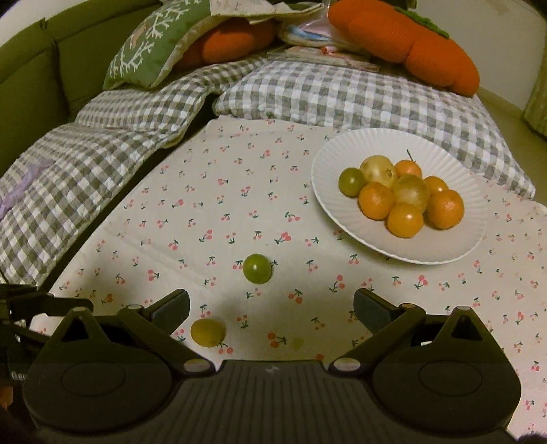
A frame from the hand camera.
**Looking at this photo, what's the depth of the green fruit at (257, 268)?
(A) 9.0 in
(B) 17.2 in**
A

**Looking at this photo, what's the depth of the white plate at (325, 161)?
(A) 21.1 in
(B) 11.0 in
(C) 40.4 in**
B

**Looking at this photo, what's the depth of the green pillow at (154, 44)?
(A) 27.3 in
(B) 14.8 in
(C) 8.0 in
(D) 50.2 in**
B

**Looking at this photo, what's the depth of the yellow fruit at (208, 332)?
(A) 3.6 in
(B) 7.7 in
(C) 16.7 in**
B

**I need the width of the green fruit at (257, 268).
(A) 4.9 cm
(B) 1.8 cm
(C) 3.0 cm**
C

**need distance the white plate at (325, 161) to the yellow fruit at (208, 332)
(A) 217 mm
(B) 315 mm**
A

